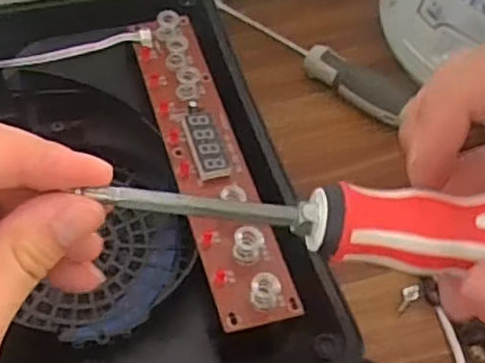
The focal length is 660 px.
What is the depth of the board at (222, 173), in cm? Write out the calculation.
Opposite edges: (161, 12), (264, 323)
True size ≈ 18.0 cm
Size in the image = √((264 − 161)² + (323 − 12)²) = 328 px
Distance = focal length × true size ÷ size in the image = 660 × 18.0 ÷ 328 = 36.2 cm
